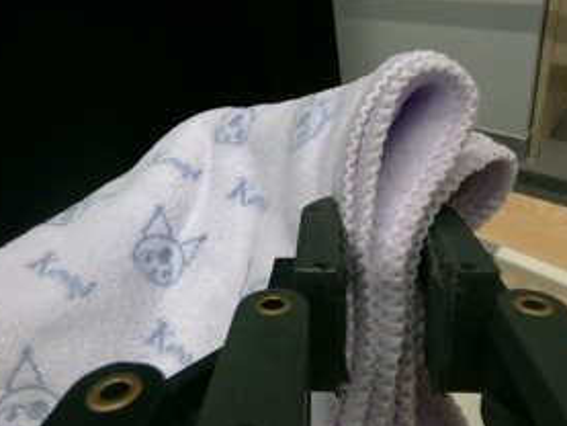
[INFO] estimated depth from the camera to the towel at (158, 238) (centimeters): 16.2
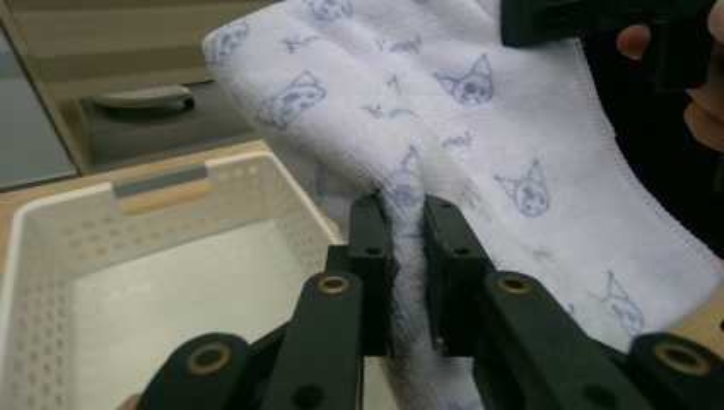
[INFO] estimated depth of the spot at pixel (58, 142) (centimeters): 119.7
